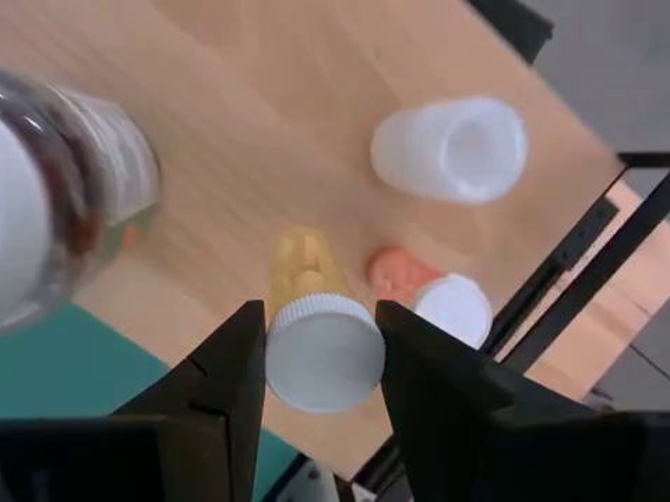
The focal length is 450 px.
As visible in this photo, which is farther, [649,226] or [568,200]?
[568,200]

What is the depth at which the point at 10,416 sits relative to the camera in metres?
0.317

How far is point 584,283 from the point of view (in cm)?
18.9

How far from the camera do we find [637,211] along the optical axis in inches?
7.37

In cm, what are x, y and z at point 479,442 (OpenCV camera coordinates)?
(2.0, 2.7, 6.5)

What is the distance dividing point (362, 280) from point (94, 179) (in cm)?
12.4

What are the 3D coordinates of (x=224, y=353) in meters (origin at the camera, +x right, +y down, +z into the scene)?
(-0.019, 0.017, 0.075)

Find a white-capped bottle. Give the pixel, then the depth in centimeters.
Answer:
(323,350), 9.2 centimeters

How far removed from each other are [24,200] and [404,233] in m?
0.156

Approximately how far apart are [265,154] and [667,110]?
53.28 inches

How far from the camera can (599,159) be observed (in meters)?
0.216

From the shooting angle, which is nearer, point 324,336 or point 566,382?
point 324,336

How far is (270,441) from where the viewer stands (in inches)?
14.18

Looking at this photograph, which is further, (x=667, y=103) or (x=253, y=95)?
(x=667, y=103)

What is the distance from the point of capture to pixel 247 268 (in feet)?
0.633

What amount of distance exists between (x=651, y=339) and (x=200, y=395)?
1.516 meters

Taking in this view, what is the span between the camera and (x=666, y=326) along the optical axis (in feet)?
4.246

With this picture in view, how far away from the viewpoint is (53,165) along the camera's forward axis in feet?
0.295
